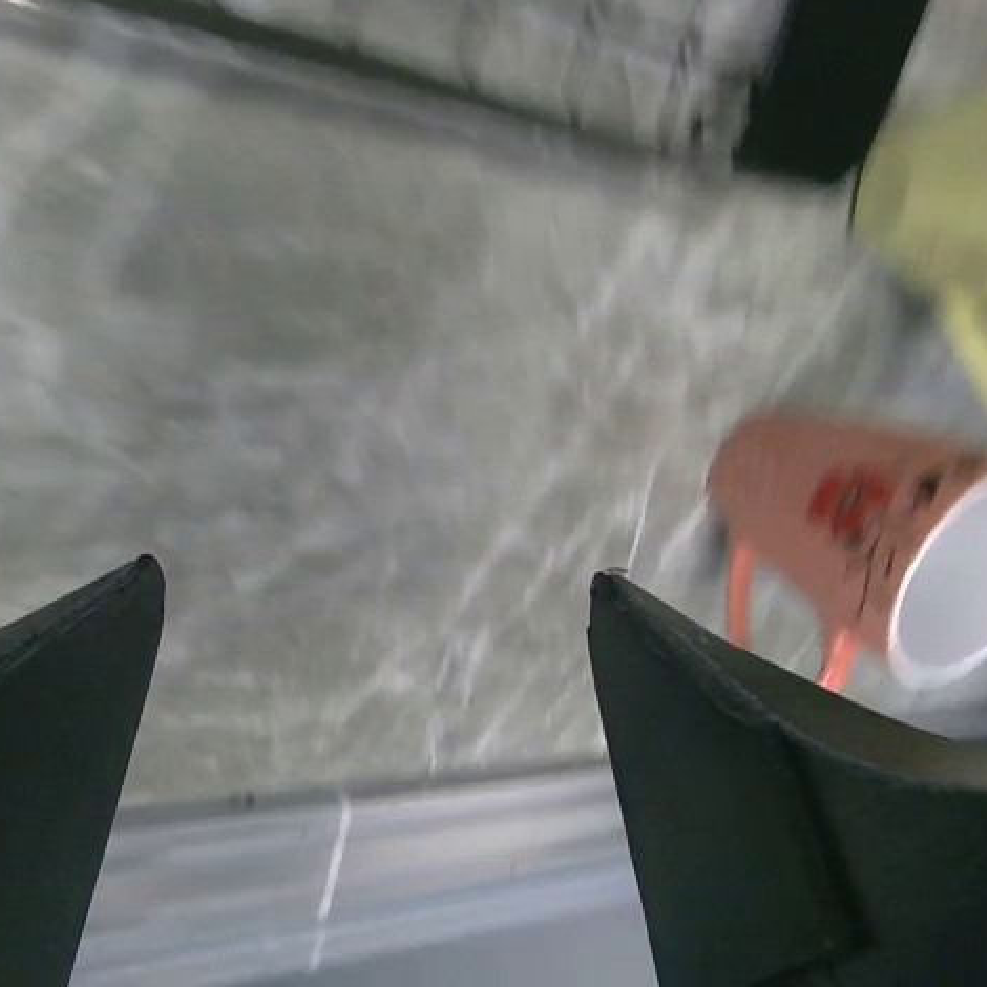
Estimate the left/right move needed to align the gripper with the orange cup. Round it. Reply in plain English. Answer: Laterally, the orange cup lies away from the gripper tips by 0.16 metres right.
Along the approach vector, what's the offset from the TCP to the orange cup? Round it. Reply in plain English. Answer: The forward distance from the fingertips along the tool axis to the orange cup is 0.07 metres.
